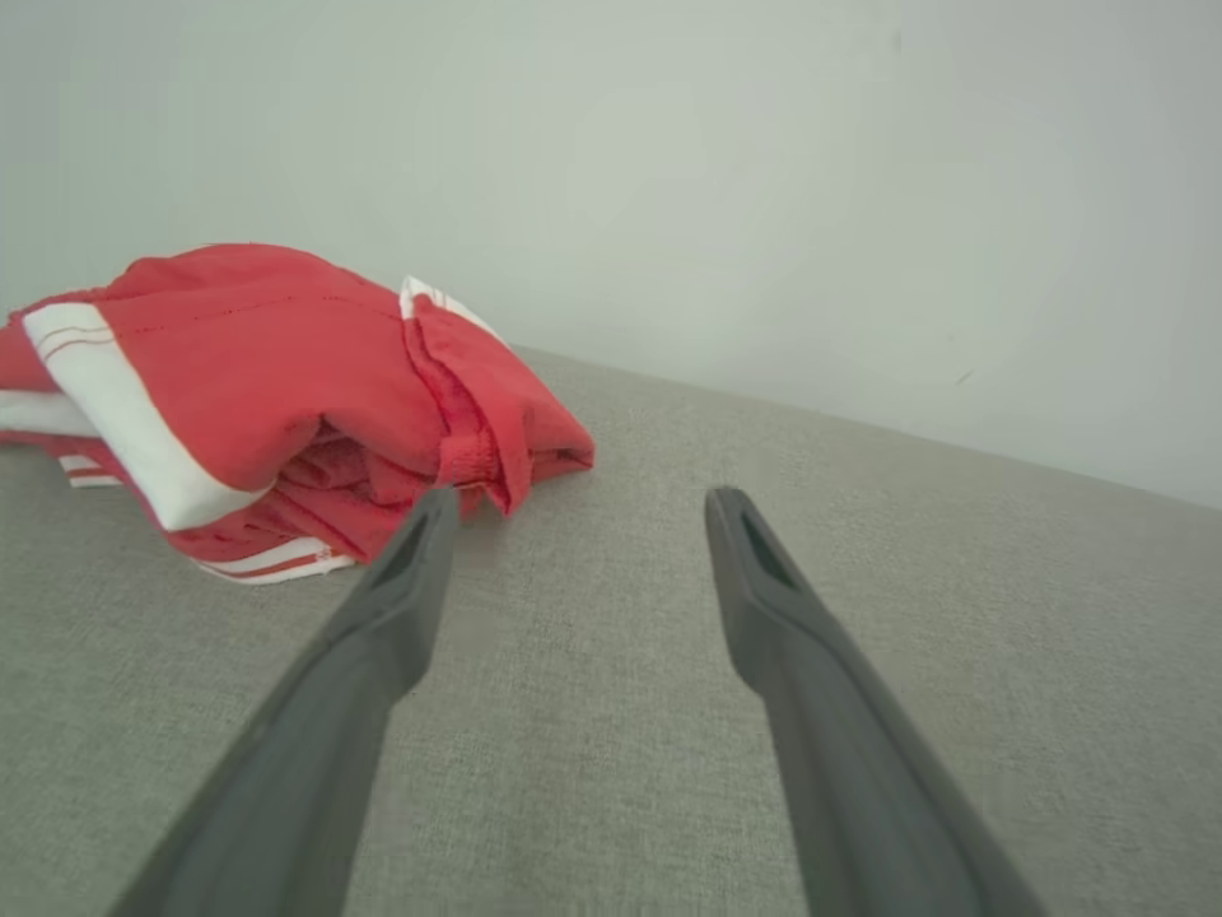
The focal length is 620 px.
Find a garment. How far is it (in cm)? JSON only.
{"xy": [278, 392], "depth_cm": 17.4}
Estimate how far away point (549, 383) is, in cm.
38.7
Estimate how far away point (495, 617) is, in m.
0.23
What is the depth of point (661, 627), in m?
0.24
